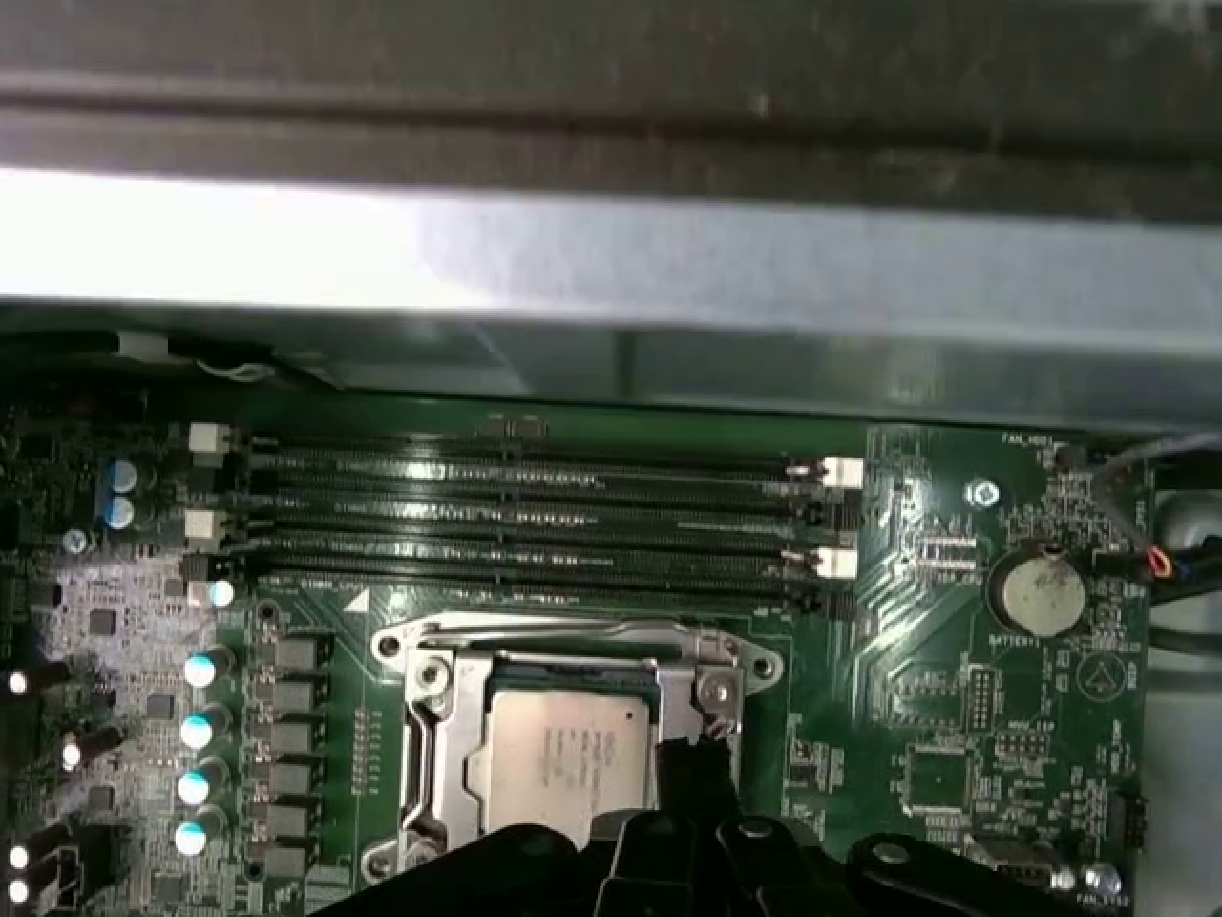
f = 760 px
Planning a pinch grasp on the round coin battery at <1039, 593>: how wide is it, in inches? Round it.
1
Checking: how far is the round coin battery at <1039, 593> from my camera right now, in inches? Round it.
7
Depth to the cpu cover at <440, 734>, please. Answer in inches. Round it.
7
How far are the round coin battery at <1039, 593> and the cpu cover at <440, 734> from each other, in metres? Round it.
0.15
